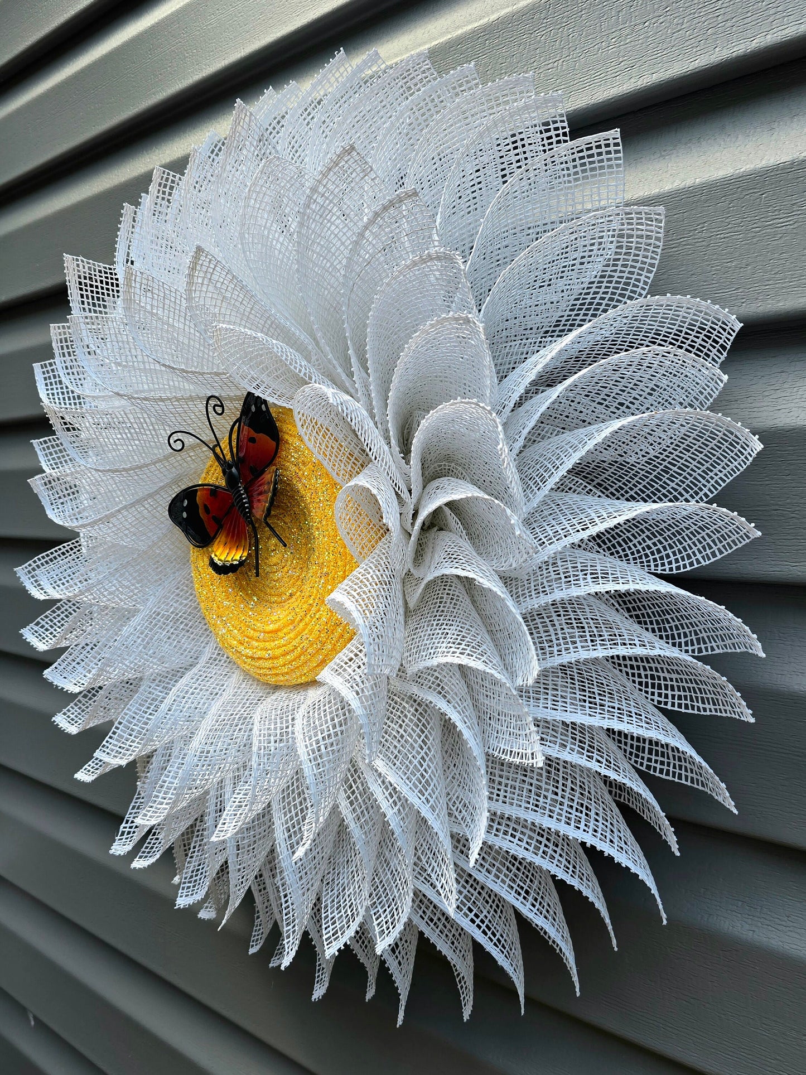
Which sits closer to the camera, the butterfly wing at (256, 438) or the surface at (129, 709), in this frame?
The butterfly wing at (256, 438).

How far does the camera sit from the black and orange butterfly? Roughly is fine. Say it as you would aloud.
Six hundred thirteen millimetres.

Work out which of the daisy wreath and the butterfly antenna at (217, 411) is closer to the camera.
The daisy wreath.

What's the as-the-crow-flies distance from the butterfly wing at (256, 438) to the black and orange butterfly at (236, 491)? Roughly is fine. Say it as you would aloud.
Thirty-four millimetres.

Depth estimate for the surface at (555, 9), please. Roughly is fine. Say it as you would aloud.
Six hundred thirty-nine millimetres.

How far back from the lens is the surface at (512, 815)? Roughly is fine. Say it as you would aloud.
Five hundred seventy-nine millimetres.

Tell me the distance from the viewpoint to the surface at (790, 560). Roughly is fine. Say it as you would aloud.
Five hundred eighty-two millimetres.

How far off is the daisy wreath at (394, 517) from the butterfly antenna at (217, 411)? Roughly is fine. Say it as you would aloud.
One hundred eighty millimetres.

